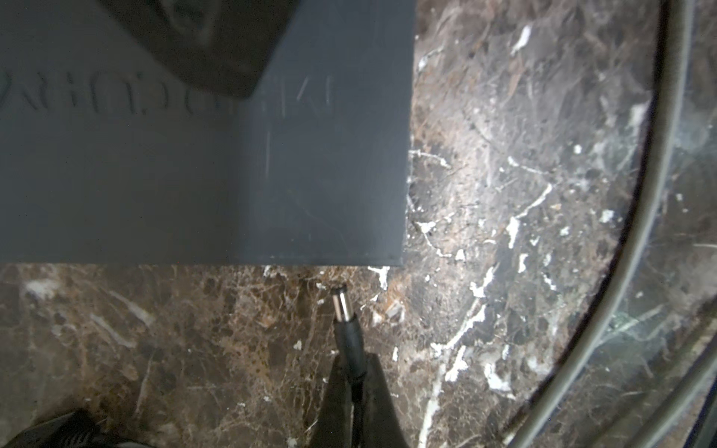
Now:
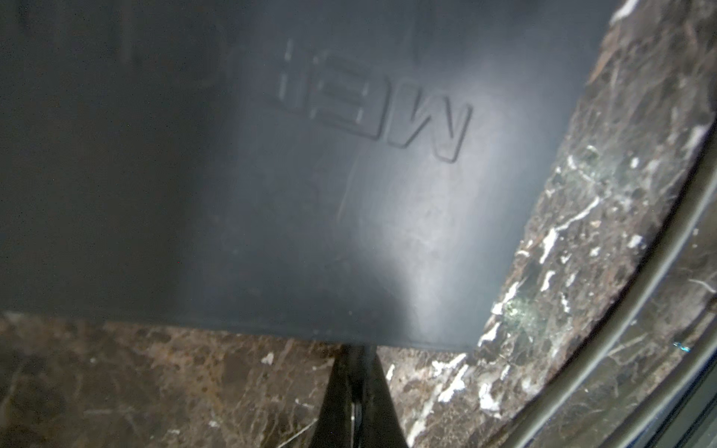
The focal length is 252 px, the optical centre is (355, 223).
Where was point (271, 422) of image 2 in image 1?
[308, 398]
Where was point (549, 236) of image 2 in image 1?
[510, 224]
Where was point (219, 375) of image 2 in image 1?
[266, 359]
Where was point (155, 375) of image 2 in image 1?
[226, 360]
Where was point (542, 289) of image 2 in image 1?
[520, 271]
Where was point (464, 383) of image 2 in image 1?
[466, 363]
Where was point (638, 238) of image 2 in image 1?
[609, 212]
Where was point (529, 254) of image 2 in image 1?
[496, 242]
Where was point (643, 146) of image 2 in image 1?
[581, 134]
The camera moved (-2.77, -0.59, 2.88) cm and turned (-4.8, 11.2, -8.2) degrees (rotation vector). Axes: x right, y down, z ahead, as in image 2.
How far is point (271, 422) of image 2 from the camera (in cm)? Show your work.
Same point in image 1: (308, 398)
Lens distortion: small, but non-square pixels can throw off triangulation
Depth by eye ≈ 9.9 cm
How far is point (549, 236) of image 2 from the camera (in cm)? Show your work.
Same point in image 1: (510, 224)
Lens distortion: small
Corrected for the turn = (510, 224) rotated by (4.8, -11.2, 8.2) degrees = (449, 221)
Disparity in x = 449 − 549 = -100 px
Pixels from centre = 449 − 355 = 94 px
Depth = (focal length × move right − pixels from centre × move ahead) / disparity = (252 × (-2.77) − 94 × 2.88) / (-100) = (-698.04 − 270.72) / (-100) = -968.76 / (-100) = 9.7 cm
